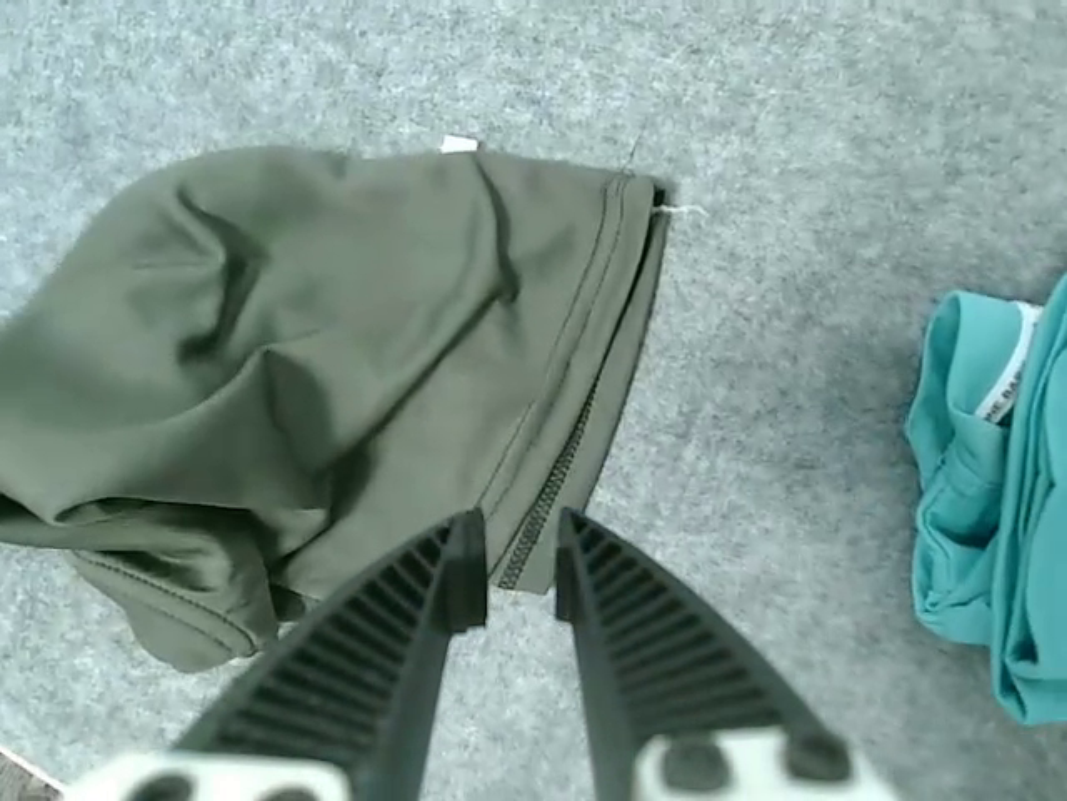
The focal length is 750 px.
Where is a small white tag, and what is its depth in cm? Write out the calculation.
Pixel: (997, 401)
Endpoints: (989, 422), (1033, 306)
Span in the image = sqrt((1033 - 989)^2 + (422 - 306)^2) = 124 px
True span: about 3.9 cm
Distance = focal length * true span / span in the image = 750 * 3.9 / 124 = 23.6 cm
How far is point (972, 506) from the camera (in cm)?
24.0
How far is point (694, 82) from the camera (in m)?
0.283
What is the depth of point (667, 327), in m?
0.278
